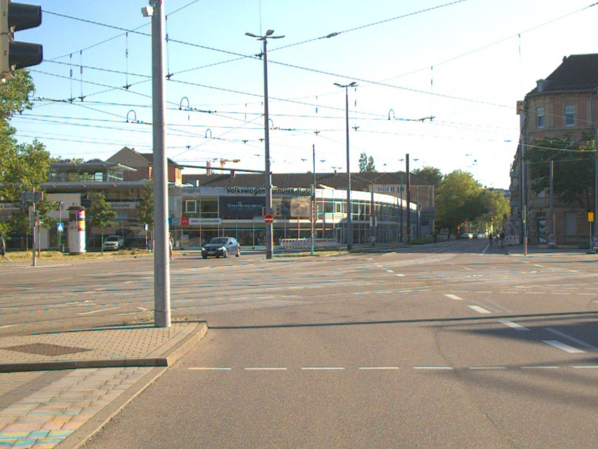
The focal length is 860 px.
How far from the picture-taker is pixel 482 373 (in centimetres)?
1004

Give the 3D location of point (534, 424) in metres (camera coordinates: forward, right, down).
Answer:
(7.23, 2.01, 1.63)

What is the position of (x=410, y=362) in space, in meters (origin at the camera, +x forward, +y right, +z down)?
(10.88, 1.42, 1.68)

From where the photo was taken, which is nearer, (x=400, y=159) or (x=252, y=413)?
(x=252, y=413)

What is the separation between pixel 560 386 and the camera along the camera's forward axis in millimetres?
9308

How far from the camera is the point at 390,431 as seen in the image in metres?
6.85

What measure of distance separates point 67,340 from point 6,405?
4050 mm

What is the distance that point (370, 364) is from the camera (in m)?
10.7

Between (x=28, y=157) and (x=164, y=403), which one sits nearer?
(x=164, y=403)

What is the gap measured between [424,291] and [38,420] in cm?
1691

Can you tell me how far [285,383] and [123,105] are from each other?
18.3m

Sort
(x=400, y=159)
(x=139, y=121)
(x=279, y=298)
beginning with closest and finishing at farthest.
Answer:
1. (x=279, y=298)
2. (x=139, y=121)
3. (x=400, y=159)

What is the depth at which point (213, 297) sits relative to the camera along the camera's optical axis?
72.2 ft

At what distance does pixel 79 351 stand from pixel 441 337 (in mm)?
5868

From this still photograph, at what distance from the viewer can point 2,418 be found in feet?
24.1

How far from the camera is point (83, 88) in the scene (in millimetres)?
25578

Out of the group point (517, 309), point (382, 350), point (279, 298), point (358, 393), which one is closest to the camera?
point (358, 393)

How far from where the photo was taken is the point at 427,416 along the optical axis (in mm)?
7497

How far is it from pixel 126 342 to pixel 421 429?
18.8 feet

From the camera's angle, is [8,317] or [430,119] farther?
[430,119]

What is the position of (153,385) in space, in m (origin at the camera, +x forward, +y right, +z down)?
(8.86, -1.50, 1.59)

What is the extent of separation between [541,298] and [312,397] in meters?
13.9

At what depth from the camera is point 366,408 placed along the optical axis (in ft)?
25.9
